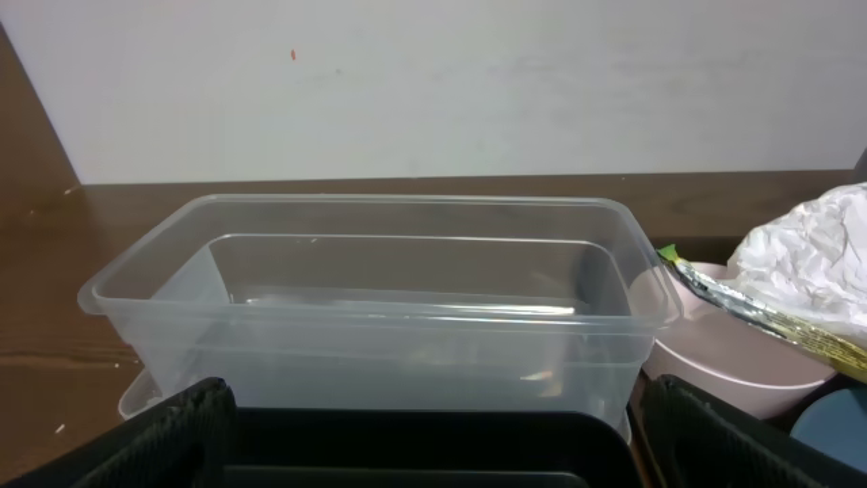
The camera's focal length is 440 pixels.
[INFO] the light-blue dish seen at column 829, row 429 up/down offset (gripper frame): 0.115 metres down
[INFO] tool tip to the light-blue dish along axis: 0.093 metres
[INFO] sideways alignment to the light-blue dish: 0.206 metres right
